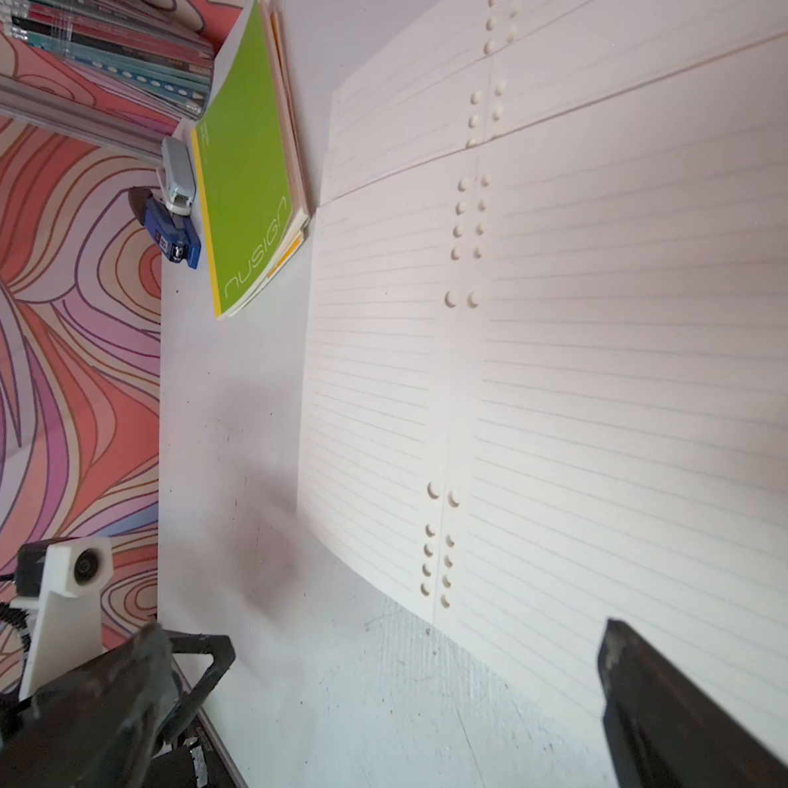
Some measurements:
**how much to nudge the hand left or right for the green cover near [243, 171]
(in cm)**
13.3 left

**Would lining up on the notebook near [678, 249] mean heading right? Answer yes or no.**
yes

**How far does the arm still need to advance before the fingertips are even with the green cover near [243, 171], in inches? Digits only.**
14.6

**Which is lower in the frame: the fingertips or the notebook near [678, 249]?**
the fingertips

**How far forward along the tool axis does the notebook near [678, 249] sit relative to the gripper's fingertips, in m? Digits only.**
0.086

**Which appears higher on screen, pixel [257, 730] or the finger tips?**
the finger tips

